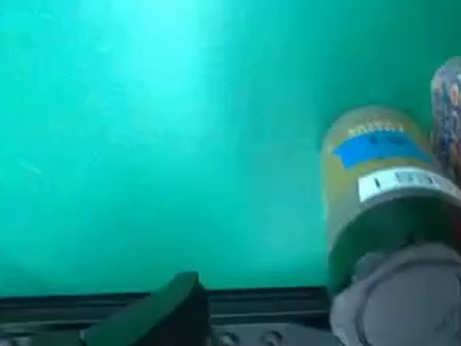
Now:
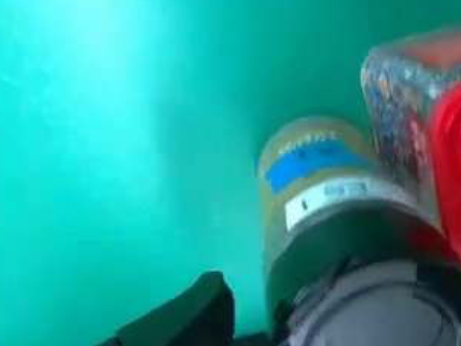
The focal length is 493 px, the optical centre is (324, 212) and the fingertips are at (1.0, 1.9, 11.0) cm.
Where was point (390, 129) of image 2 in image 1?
[449, 133]
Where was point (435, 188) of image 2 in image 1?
out of view
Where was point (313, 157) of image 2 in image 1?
[383, 144]
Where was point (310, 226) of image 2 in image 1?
[379, 203]
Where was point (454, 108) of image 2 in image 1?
out of view
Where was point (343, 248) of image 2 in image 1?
[406, 226]
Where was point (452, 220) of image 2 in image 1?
out of view
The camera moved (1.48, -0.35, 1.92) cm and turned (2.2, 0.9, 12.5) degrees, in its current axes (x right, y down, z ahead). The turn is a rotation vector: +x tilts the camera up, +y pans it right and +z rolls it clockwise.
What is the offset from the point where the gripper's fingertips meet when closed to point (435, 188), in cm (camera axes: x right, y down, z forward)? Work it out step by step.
Match in image 1: out of view, so can't triangulate
Estimated depth ≈ 11.4 cm
Right of the camera = (x - centre x) · depth / focal length = (435 - 324) · 11.4 / 493 = 2.6 cm
Down from the camera = (y - centre y) · depth / focal length = (188 - 212) · 11.4 / 493 = -0.6 cm
Offset = (right, down, depth) - fingertips = (2.6, -0.6, 11.4) - (1.0, 1.9, 11.0) = (1.6, -2.5, 0.4) cm
Between the fingers? no
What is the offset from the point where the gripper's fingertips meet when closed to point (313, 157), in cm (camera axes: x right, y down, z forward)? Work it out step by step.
Match in image 1: (383, 144)
Lens distortion: small
Corrected for the turn = (383, 144) rotated by (-2.2, -0.9, -12.5) degrees = (361, 153)
Parallax in x = 361 - 313 = 48 px
Pixels from centre = 361 - 324 = 37 px
Depth = (focal length · move right - pixels from centre · move ahead) / parallax = (493 · 1.48 - 37 · 1.92) / 48 = (729.64 - 71.04) / 48 = 658.6 / 48 = 13.7 cm
Right of the camera = (x - centre x) · depth / focal length = (313 - 324) · 13.7 / 493 = -0.3 cm
Down from the camera = (y - centre y) · depth / focal length = (157 - 212) · 13.7 / 493 = -1.5 cm
Offset = (right, down, depth) - fingertips = (-0.3, -1.5, 13.7) - (1.0, 1.9, 11.0) = (-1.3, -3.4, 2.7) cm
Between the fingers? no
